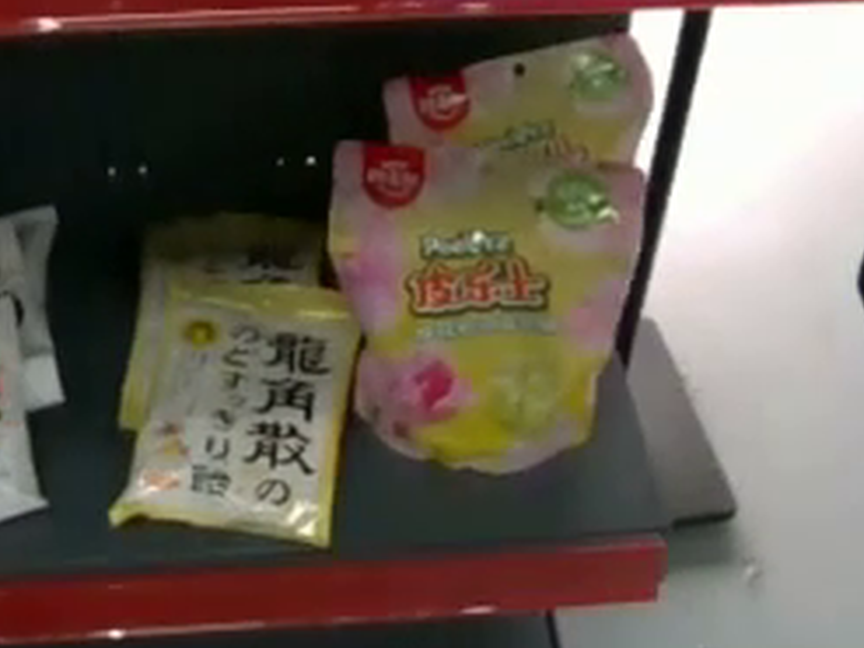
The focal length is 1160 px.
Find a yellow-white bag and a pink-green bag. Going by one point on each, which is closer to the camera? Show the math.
Yellow-white bag: pixel (246, 422), depth ≈ 73.2 cm
Pink-green bag: pixel (491, 295), depth ≈ 66.3 cm
Depths: 66.3 < 73.2
Closer: pink-green bag
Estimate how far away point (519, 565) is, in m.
0.705
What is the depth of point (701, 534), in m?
1.296
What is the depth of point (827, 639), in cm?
122.2
